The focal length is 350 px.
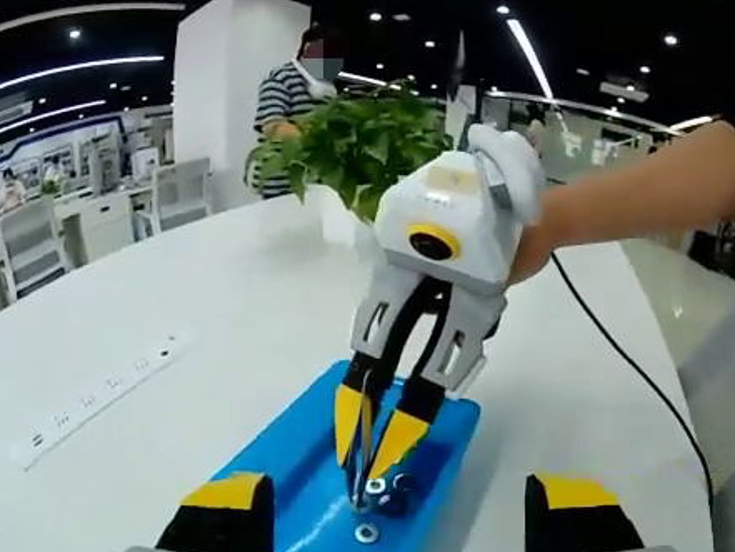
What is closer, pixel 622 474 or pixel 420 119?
pixel 622 474

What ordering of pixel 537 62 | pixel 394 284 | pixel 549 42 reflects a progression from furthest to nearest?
1. pixel 537 62
2. pixel 549 42
3. pixel 394 284

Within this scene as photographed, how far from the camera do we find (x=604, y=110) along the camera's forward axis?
4151mm

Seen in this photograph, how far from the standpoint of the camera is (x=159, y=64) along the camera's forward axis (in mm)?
3700

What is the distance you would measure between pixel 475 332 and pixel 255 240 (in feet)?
2.230

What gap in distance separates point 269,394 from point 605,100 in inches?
238.03

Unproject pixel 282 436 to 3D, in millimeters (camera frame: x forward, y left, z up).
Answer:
(221, 61, -108)

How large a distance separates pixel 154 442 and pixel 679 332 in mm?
3029

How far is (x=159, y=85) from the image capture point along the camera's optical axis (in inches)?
154.10

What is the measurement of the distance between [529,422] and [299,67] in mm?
1580

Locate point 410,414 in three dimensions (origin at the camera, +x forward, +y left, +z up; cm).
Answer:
(18.1, -2.3, -7.5)

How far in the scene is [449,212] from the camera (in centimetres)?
15.3

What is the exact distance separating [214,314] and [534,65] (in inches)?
212.40

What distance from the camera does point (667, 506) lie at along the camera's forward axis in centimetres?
15.8

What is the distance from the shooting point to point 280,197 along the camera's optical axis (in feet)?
4.275

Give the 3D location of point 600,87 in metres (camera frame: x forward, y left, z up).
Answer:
(3.880, -3.354, 2.992)

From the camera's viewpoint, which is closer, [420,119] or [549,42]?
[420,119]

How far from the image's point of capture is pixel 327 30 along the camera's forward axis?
4.471 ft

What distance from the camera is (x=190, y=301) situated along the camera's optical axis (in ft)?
1.642

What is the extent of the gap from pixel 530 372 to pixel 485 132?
27.6 centimetres

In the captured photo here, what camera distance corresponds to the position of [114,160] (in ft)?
7.983

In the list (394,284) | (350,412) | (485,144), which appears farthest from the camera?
(394,284)

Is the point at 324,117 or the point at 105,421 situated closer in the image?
the point at 105,421
